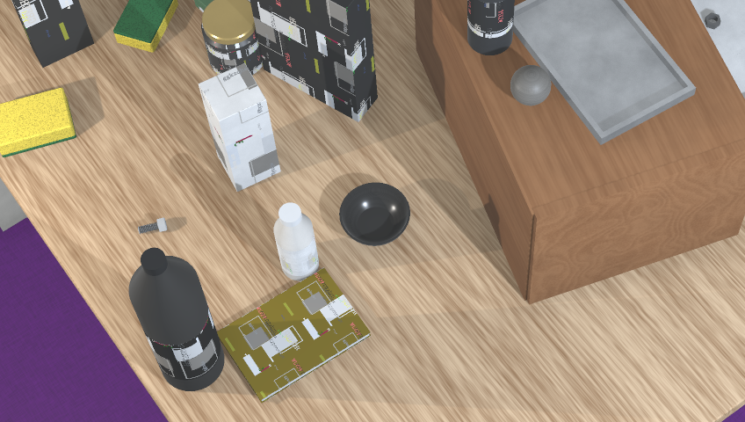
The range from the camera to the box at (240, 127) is 7 feet.
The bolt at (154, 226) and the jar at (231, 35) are 1 foot apart.
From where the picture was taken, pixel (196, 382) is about 7 feet away.
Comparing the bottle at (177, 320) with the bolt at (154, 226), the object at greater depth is the bolt.
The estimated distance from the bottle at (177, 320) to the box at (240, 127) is 1 foot.
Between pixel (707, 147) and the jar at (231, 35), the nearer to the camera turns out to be pixel (707, 147).
